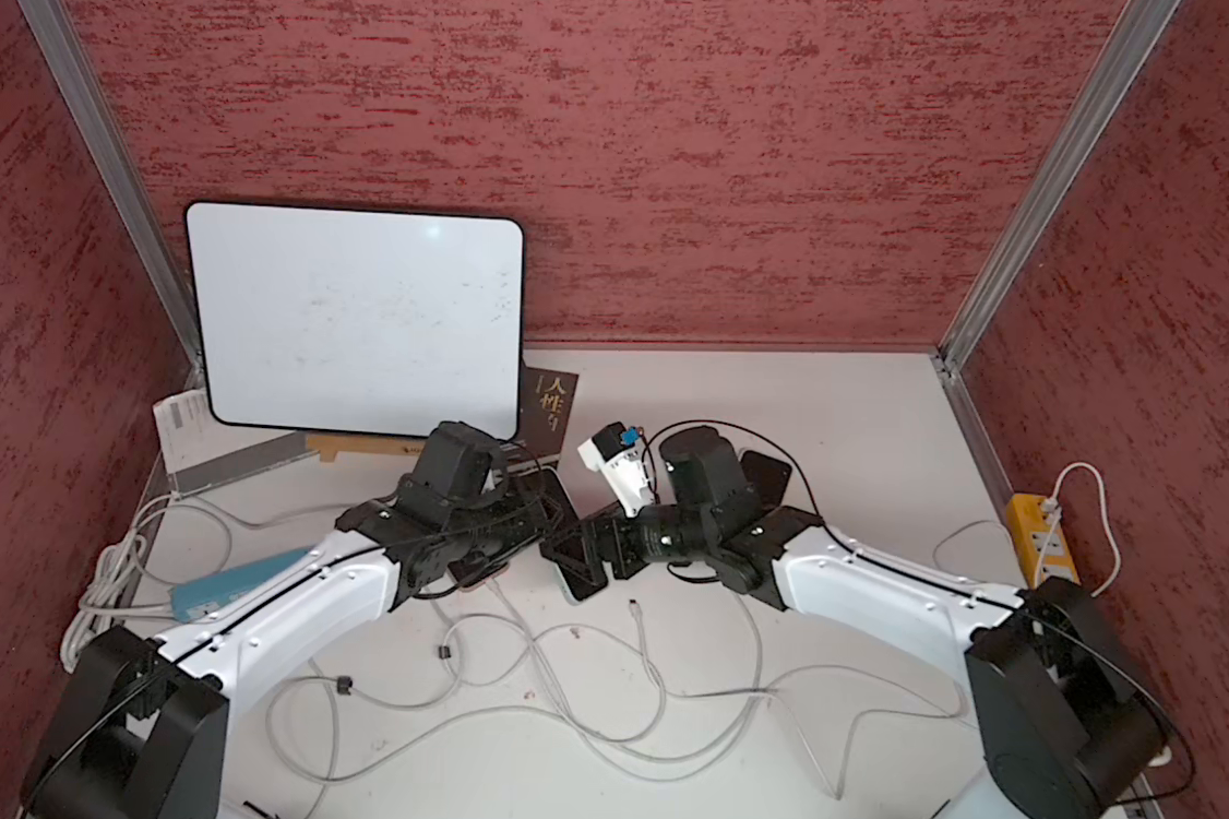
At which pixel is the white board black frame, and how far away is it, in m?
(311, 318), 1.007 m
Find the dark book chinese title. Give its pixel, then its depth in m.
(548, 393), 1.160 m
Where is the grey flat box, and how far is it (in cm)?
(203, 457), 108.6 cm
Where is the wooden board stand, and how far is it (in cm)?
(329, 447), 108.8 cm
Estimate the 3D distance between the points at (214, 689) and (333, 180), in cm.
76.1
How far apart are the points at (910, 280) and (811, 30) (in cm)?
44.2
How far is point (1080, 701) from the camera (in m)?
0.49
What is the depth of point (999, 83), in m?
0.94
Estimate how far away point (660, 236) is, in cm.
111.2
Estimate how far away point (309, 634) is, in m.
0.53
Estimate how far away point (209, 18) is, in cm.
88.4
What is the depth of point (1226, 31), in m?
0.79
